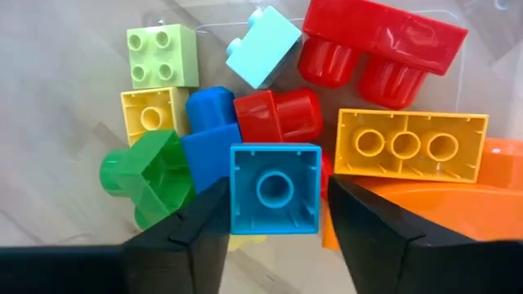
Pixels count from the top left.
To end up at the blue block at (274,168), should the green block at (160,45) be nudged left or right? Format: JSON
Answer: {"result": "right"}
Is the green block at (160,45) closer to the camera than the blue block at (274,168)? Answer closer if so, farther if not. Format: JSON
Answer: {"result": "farther"}
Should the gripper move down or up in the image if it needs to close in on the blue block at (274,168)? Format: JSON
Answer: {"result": "up"}
